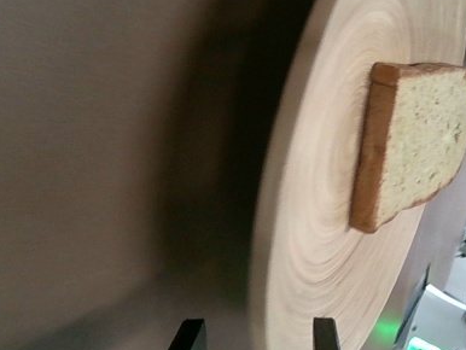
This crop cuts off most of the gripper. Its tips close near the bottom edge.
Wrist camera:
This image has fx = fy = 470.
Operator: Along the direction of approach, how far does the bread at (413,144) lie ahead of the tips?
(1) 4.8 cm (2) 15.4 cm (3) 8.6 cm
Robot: 2
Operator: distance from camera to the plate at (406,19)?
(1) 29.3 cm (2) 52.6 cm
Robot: 1
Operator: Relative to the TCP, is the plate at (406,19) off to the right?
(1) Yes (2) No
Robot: 1
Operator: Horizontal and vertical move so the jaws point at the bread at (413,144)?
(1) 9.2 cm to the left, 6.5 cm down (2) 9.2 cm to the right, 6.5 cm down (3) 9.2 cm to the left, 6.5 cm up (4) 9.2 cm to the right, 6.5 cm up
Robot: 4
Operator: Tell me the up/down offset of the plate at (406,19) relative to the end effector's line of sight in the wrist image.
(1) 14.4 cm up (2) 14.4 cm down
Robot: 1
